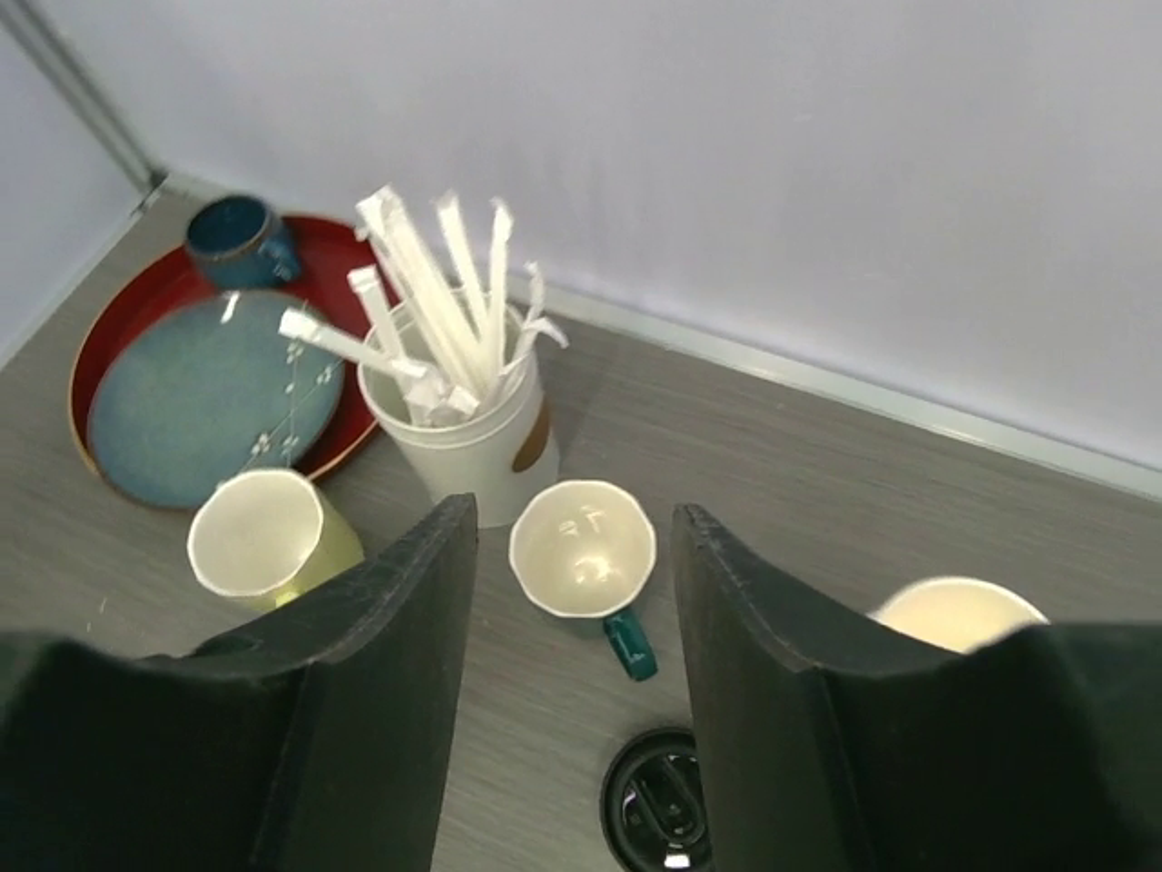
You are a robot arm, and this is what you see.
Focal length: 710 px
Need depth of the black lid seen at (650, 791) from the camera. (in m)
I'd estimate 0.411 m.
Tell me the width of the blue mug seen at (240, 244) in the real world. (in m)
The blue mug seen at (240, 244): about 0.083 m.
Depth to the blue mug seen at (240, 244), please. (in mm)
Depth: 646 mm.
